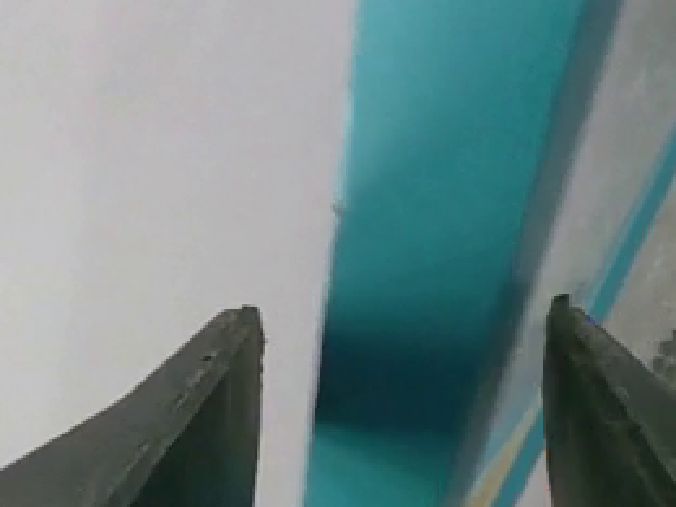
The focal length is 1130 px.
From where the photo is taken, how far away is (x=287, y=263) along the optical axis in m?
0.887

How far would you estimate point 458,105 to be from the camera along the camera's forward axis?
0.357 ft

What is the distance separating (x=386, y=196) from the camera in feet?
0.390

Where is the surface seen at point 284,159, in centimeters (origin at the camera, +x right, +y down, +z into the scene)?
(-4.0, -7.4, 88.4)

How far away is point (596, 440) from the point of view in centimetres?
9.6

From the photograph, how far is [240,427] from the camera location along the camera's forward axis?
0.382ft

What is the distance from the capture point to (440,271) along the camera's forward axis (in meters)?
0.123

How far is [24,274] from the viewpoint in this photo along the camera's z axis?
88.7cm

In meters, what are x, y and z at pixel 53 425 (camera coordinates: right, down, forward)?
(-0.218, 0.132, 0.894)

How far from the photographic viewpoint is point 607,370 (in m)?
0.116

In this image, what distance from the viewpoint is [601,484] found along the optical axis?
0.299 ft

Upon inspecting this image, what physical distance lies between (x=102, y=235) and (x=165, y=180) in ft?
0.210

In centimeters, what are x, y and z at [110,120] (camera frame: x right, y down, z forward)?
(-17.4, -10.4, 88.2)
